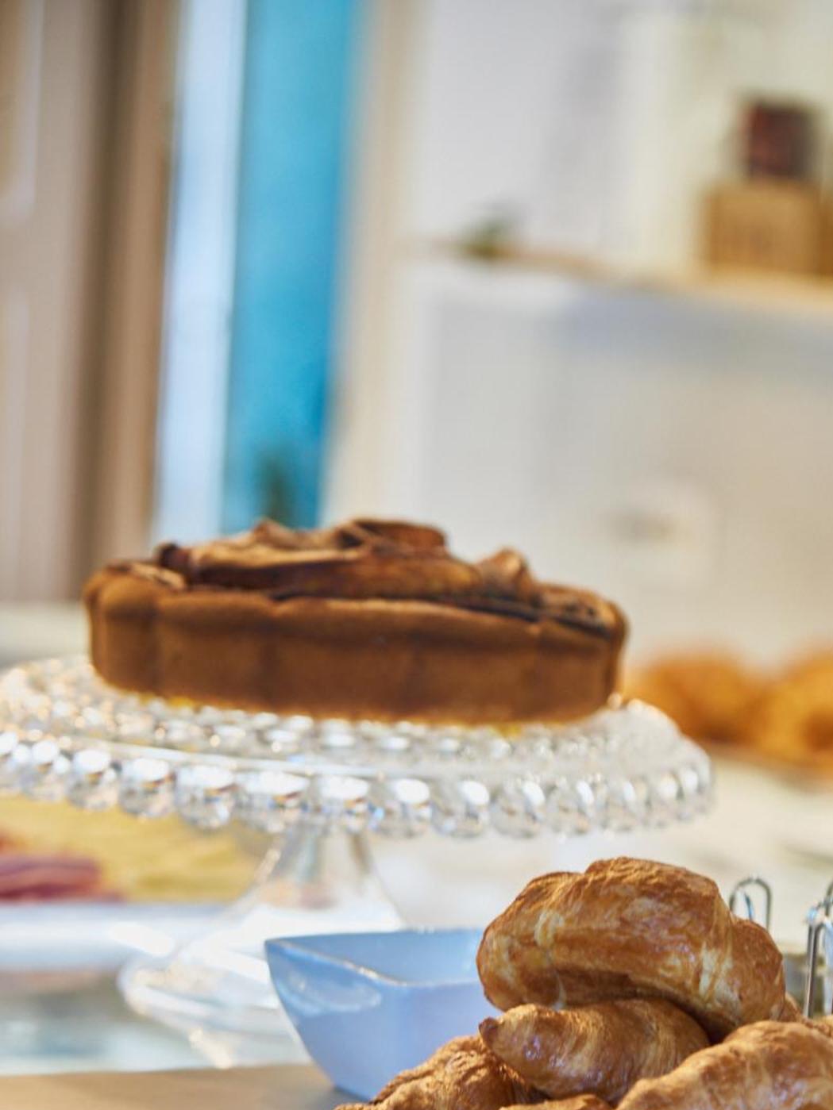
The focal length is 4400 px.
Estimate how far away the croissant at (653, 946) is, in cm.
151.2
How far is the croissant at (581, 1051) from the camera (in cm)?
149.3
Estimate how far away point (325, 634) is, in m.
1.889
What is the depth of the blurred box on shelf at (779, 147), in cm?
366.0
